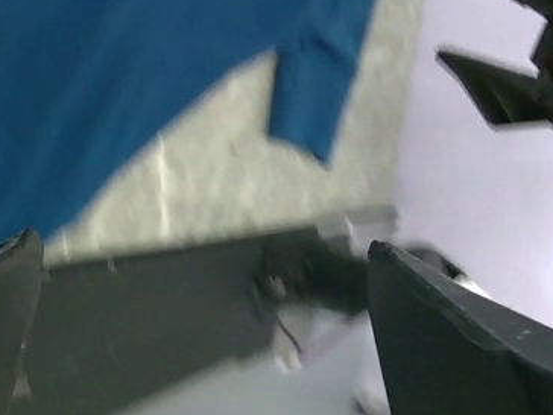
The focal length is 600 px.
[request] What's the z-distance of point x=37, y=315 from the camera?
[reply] 336 mm.
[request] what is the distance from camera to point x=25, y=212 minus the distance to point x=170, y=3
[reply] -61 mm.
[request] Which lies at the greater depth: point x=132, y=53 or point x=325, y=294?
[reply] Point x=325, y=294.
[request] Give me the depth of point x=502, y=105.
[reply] 454 mm.
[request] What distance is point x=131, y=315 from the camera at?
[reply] 410 mm.
